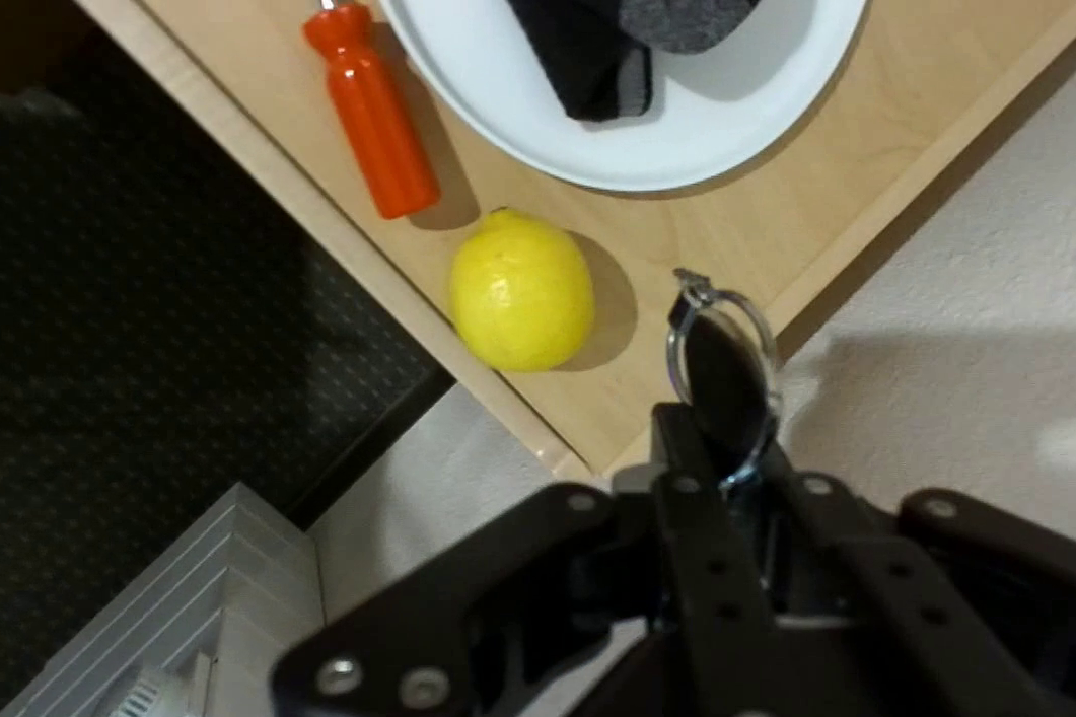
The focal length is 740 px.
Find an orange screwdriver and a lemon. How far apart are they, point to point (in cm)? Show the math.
Orange screwdriver: pixel (378, 122), depth: about 31.1 cm
Lemon: pixel (522, 292), depth: about 32.1 cm
Difference in the image plane: about 9.2 cm
Depth difference = 32.1 - 31.1 = 1.0 cm
Distance = sqrt(difference in the image plane^2 + depth difference^2) = sqrt(9.2^2 + 1.0^2) = 9.3 cm
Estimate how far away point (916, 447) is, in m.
0.460
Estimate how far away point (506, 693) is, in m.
0.102
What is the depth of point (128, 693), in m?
0.524
